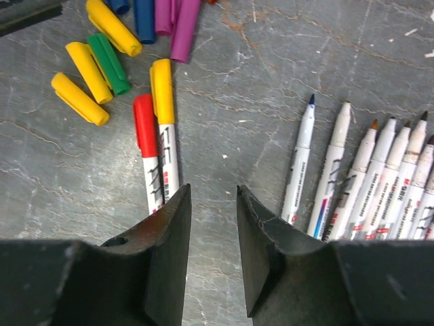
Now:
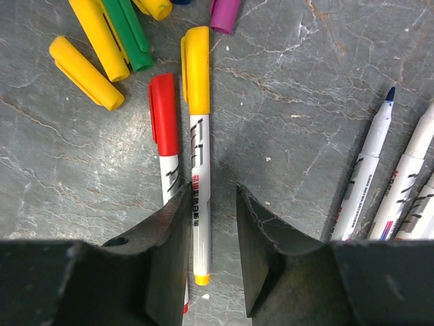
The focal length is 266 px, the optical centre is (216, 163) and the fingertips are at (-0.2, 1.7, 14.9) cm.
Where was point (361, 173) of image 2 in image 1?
[296, 162]
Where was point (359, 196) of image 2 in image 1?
[297, 180]
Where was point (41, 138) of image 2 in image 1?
[45, 152]
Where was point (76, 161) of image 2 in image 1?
[73, 168]
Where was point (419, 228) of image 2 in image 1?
[349, 203]
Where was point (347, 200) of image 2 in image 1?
[289, 185]
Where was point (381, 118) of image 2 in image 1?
[306, 118]
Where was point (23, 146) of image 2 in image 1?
[31, 159]
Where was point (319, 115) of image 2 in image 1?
[260, 119]
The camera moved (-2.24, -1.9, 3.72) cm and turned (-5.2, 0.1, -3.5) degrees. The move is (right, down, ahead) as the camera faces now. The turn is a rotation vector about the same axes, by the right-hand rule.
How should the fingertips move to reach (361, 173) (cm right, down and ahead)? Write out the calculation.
Match in image 1: (296, 162)
Lens distortion: small
Corrected for the turn = (296, 162) rotated by (5.2, -0.1, 3.5) degrees = (296, 143)
Shift in x = 296 - 361 = -65 px
Pixels from centre = 296 - 216 = 80 px
Depth = (focal length × move right - pixels from centre × move ahead) / shift = (266 × (-2.24) - 80 × 3.72) / (-65) = (-595.84 - 297.6) / (-65) = -893.44 / (-65) = 13.7 cm
Right of the camera = (x - centre x) × depth / focal length = (361 - 216) × 13.7 / 266 = 7.5 cm
Down from the camera = (y - centre y) × depth / focal length = (173 - 163) × 13.7 / 266 = 0.5 cm
Offset = (right, down, depth) - fingertips = (7.5, 0.5, 13.7) - (-0.2, 1.7, 14.9) = (7.7, -1.2, -1.2) cm
If I closed now, would that point be between the fingertips? no
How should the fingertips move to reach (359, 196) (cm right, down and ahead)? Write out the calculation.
Match in image 1: (297, 180)
Lens distortion: small
Corrected for the turn = (297, 180) rotated by (5.2, -0.1, 3.5) degrees = (296, 161)
Shift in x = 296 - 359 = -63 px
Pixels from centre = 296 - 216 = 80 px
Depth = (focal length × move right - pixels from centre × move ahead) / shift = (266 × (-2.24) - 80 × 3.72) / (-63) = (-595.84 - 297.6) / (-63) = -893.44 / (-63) = 14.2 cm
Right of the camera = (x - centre x) × depth / focal length = (359 - 216) × 14.2 / 266 = 7.6 cm
Down from the camera = (y - centre y) × depth / focal length = (196 - 163) × 14.2 / 266 = 1.8 cm
Offset = (right, down, depth) - fingertips = (7.6, 1.8, 14.2) - (-0.2, 1.7, 14.9) = (7.8, 0.1, -0.7) cm
If I closed now, would that point be between the fingertips? no
